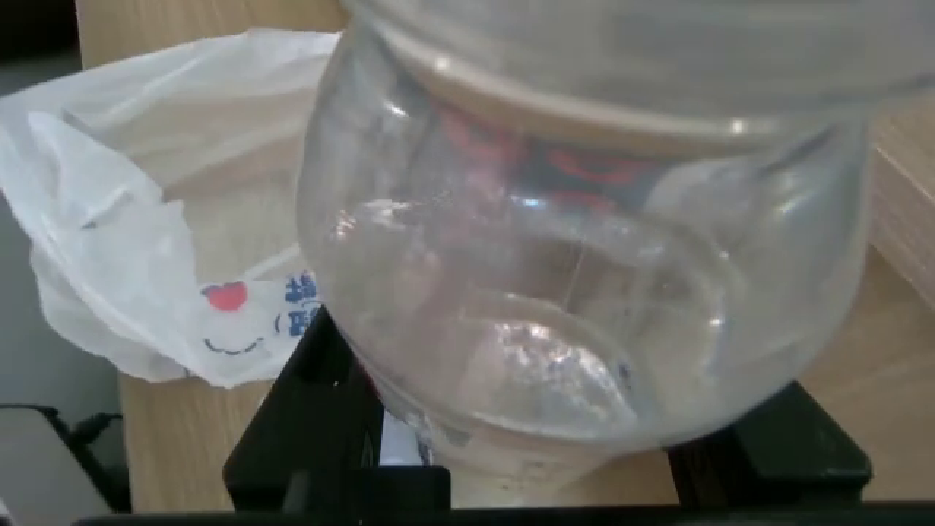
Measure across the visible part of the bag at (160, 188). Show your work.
Real size ~ 23.0 cm
Edge pixels: (146, 377), (171, 48)
Size in the image = sqrt((171 - 146)**2 + (377 - 48)**2) = 330 px
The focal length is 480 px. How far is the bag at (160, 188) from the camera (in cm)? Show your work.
Distance = focal length * real size / size in the image = 480 * 23.0 / 330 = 33.5 cm
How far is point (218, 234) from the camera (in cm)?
38.2
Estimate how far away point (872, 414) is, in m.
0.310
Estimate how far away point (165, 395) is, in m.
0.318
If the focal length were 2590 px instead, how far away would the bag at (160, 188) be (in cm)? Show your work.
Distance = focal length * real size / size in the image = 2590 * 23.0 / 330 = 180.5 cm
